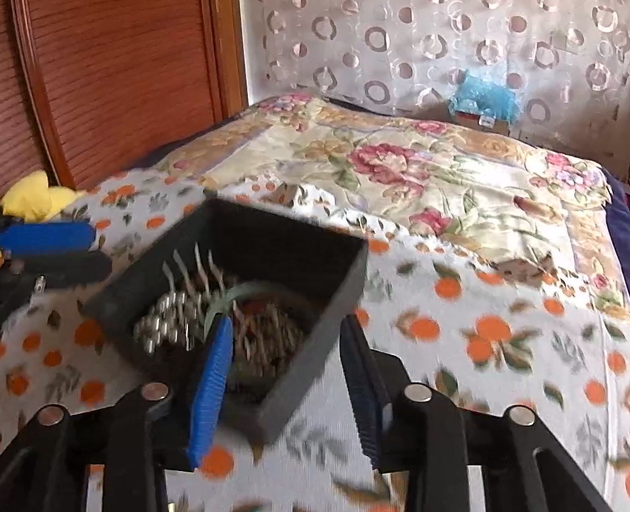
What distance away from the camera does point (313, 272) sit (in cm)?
23.9

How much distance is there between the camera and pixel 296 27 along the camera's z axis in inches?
70.44

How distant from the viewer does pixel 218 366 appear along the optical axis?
91 millimetres

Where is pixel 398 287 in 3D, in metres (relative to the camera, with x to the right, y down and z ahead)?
(0.062, 0.024, 0.260)

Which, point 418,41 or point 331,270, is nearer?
point 331,270

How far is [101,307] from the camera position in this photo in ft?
0.608

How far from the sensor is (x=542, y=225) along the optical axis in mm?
774

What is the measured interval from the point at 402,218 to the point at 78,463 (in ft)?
2.615

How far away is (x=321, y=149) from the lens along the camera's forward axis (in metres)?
1.102

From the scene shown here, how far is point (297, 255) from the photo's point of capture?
24.0cm

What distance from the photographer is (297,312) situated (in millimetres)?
220

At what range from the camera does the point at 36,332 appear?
22.1 centimetres

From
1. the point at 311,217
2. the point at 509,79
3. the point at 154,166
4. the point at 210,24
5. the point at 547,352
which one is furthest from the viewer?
the point at 509,79

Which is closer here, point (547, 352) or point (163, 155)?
point (547, 352)

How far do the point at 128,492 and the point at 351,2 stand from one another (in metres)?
2.100

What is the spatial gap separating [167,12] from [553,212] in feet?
4.294

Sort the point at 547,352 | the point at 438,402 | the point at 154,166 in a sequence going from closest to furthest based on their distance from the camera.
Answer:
the point at 438,402 → the point at 547,352 → the point at 154,166

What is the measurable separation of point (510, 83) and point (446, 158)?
0.996m

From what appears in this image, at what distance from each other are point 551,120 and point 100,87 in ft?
6.598

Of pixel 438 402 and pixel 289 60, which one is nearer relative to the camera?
pixel 438 402

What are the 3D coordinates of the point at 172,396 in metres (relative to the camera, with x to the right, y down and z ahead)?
(-0.031, 0.032, 0.071)

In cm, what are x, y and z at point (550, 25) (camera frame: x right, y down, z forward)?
(122.0, -111.6, 120.4)

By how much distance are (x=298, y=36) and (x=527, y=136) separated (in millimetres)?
1434
